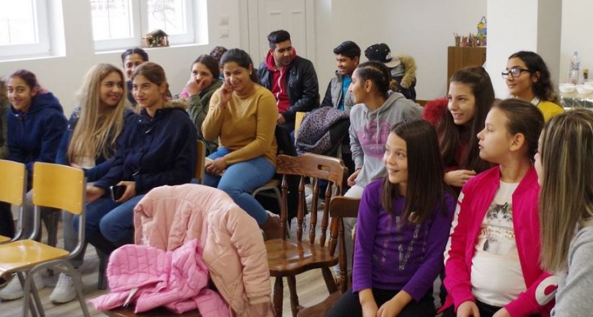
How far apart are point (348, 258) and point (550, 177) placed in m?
2.15

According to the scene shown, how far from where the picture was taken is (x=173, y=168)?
3.70 metres

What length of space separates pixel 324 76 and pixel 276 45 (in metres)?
2.55

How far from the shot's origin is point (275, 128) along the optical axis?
427 cm

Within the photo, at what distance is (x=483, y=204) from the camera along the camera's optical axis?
86.7 inches

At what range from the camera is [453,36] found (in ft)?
24.8

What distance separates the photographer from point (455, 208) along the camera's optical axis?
240 centimetres

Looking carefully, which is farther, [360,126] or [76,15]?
[76,15]

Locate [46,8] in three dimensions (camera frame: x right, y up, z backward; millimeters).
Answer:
(-1739, 1050, -5348)

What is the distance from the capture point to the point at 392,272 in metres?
2.41

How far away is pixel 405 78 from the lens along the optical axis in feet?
16.1

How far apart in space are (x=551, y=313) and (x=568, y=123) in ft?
1.52

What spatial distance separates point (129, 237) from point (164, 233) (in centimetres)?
98

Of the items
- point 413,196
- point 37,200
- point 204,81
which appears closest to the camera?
point 413,196

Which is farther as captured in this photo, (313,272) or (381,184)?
(313,272)

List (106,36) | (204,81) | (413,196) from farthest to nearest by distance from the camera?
(106,36)
(204,81)
(413,196)

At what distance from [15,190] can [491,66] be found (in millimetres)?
2682

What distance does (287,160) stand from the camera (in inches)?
125

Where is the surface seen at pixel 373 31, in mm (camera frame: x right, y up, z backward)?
(854, 1405, -8071)

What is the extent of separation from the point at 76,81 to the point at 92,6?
691mm

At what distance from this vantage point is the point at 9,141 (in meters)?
4.30

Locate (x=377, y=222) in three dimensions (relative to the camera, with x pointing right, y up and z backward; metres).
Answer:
(0.27, -0.21, -2.44)

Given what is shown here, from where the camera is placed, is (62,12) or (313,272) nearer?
(313,272)
